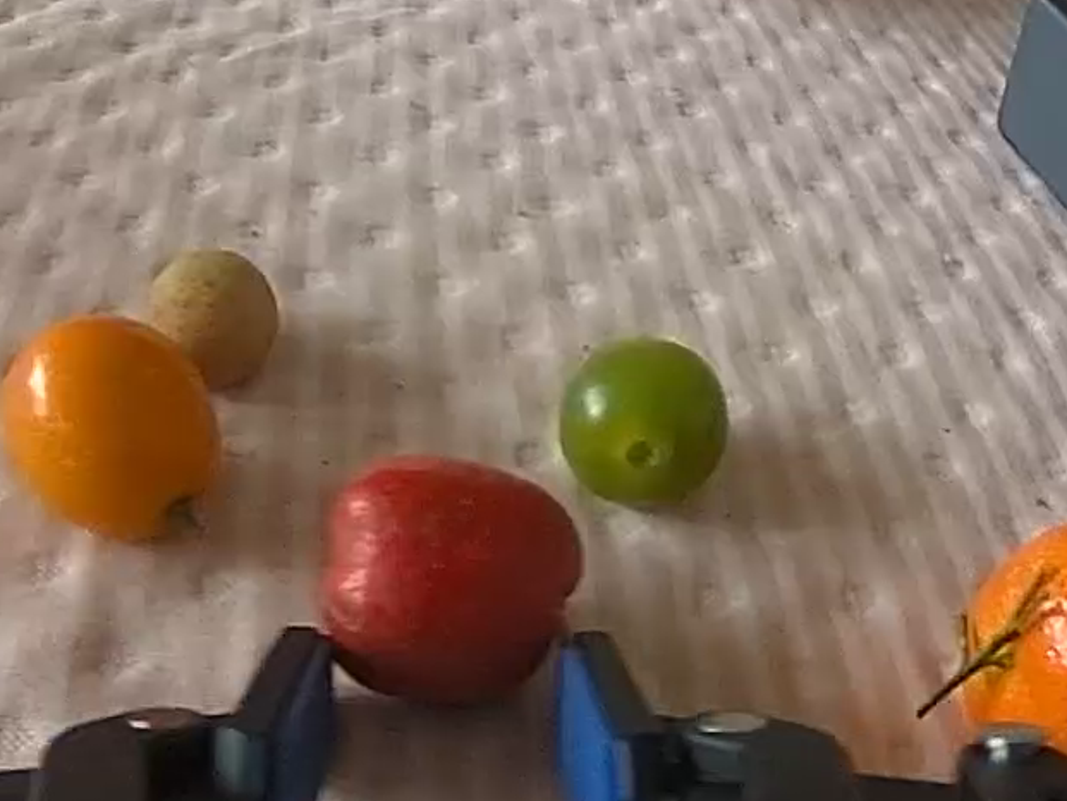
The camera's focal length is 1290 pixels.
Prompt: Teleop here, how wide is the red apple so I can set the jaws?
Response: Approx. 0.029m.

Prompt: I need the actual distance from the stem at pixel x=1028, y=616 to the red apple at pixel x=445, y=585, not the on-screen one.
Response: Approx. 0.078m.

